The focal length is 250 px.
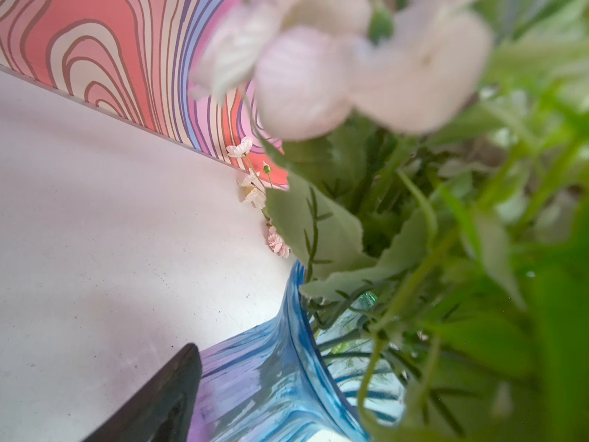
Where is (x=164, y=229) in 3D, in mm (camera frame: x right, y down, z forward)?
(-181, 11, 353)

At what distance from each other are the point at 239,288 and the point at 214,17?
410mm

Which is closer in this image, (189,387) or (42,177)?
(189,387)

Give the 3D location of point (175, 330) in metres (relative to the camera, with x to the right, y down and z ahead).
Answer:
(-0.132, 0.114, 0.283)

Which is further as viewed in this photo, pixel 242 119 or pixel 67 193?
pixel 242 119

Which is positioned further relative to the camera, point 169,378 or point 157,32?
point 157,32

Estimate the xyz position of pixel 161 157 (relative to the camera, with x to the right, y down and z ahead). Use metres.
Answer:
(-0.229, -0.104, 0.435)

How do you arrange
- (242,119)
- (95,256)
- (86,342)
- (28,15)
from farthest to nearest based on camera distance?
(242,119) → (28,15) → (95,256) → (86,342)

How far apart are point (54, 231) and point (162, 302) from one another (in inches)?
4.91

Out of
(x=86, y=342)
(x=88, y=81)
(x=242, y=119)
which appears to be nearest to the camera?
(x=86, y=342)

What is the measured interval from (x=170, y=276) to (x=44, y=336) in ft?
0.389

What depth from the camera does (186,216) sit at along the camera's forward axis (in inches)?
15.42

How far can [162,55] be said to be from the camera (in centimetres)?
41.4

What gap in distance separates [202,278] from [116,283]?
3.89 inches

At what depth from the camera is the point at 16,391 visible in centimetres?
18.8

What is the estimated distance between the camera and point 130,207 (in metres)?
0.337

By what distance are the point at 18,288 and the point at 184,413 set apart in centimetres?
24.3

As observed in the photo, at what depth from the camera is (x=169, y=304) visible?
0.295 meters

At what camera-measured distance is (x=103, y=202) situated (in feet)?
1.038

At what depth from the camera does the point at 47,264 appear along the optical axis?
0.795ft

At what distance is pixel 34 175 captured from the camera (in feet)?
0.925

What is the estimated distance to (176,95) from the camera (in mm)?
463

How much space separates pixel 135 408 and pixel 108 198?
1.094 feet
